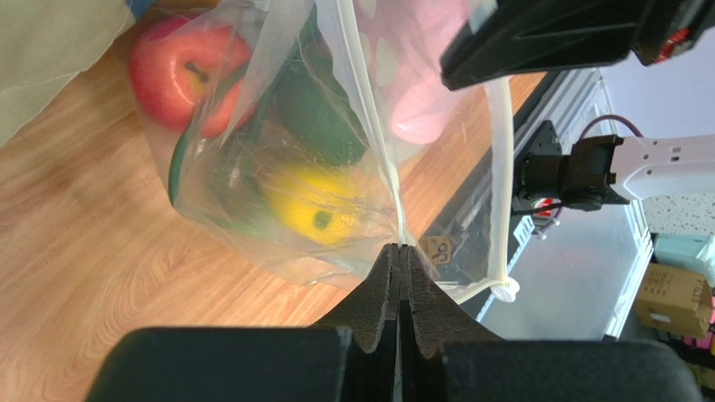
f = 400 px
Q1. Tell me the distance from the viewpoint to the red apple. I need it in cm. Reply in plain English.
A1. 16.2 cm, roughly.

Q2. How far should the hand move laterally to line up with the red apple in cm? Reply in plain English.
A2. 9.2 cm to the left, more or less.

